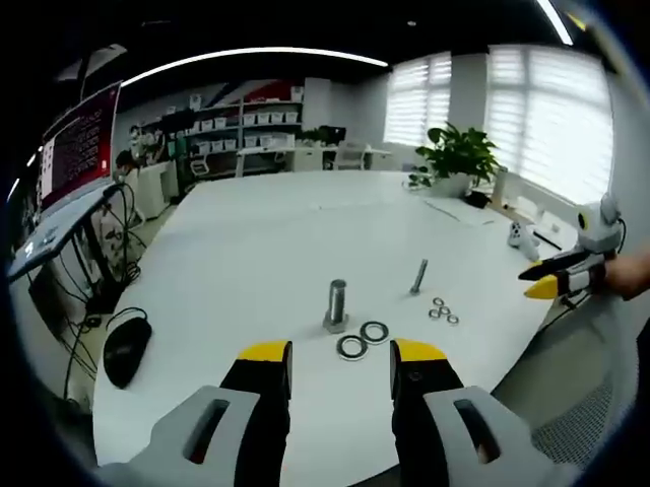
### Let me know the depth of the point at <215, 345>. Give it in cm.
Approx. 20.9cm.

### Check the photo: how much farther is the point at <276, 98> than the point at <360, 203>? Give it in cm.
Approx. 350.1cm.

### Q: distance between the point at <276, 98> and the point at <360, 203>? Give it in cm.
Approx. 517.0cm.

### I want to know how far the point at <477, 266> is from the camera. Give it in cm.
Approx. 38.9cm.

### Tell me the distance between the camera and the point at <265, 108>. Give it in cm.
Approx. 420.5cm.

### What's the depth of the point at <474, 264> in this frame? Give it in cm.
Approx. 39.6cm.

